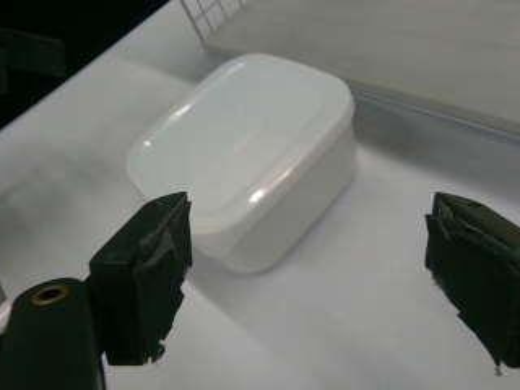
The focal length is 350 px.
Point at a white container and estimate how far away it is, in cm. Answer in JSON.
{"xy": [249, 145], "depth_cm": 19.9}
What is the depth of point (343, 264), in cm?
21.0
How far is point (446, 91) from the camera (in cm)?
24.3
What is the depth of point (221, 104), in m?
0.228
